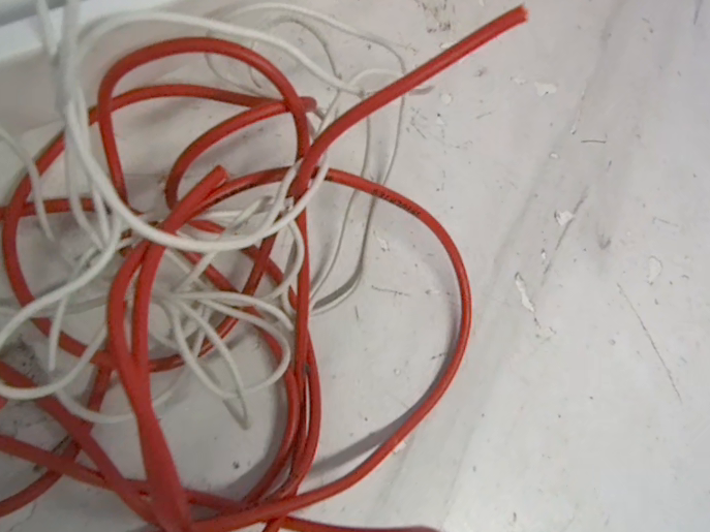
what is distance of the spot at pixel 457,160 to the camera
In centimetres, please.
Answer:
23.1 cm
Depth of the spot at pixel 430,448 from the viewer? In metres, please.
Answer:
0.204 m
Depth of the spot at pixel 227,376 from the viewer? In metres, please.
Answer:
0.188 m
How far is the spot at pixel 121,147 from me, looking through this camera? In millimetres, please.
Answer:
192 mm
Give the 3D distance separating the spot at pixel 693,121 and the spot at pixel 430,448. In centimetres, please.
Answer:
17.3 cm
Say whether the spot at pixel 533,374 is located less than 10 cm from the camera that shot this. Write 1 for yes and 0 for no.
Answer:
0
